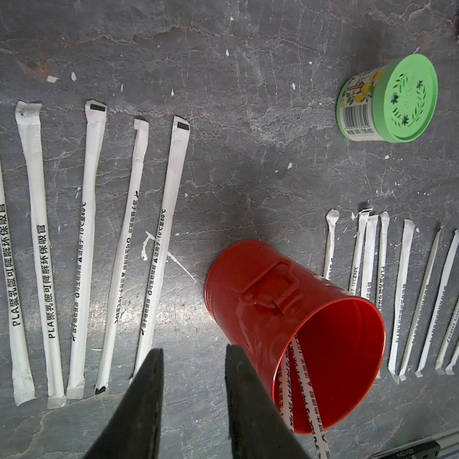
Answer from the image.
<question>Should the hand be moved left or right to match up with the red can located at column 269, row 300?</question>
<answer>right</answer>
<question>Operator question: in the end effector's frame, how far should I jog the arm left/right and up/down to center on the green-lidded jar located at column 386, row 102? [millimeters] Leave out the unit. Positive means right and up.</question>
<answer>162, 72</answer>
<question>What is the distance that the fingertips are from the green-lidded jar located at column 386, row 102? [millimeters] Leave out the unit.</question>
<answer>249</answer>
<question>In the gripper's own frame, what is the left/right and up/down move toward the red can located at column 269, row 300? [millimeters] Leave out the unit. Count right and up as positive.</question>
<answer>50, -36</answer>
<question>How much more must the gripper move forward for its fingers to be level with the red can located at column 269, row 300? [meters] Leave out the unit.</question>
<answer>0.070</answer>
